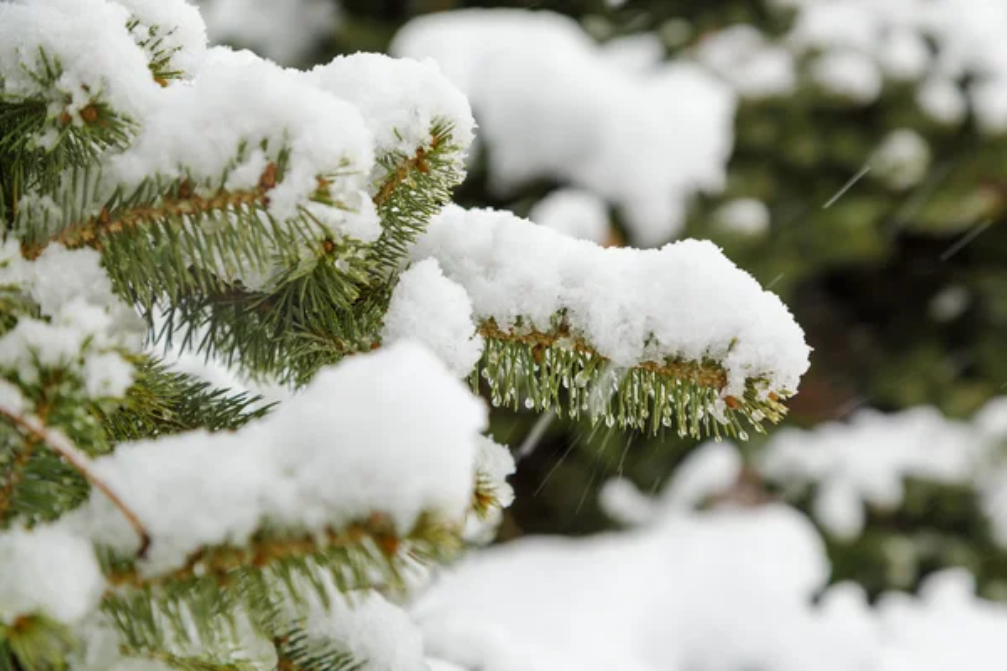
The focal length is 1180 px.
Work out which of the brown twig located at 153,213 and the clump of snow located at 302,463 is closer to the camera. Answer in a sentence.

Of the brown twig located at 153,213 and the clump of snow located at 302,463, the one in front from the camera's view is the clump of snow.

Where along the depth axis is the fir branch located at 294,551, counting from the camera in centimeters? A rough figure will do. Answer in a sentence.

From the viewpoint of this photo, the fir branch located at 294,551 is 35 centimeters away.

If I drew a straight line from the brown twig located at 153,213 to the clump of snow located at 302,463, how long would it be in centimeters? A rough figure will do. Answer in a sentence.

The vector from the brown twig located at 153,213 to the clump of snow located at 302,463 has a length of 12 centimeters.

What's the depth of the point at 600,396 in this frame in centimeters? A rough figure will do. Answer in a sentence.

Seen from the camera, the point at 600,396 lies at a depth of 49 centimeters.

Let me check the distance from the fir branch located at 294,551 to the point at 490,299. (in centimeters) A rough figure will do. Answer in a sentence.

The straight-line distance between the fir branch located at 294,551 and the point at 490,299 is 16 centimeters.

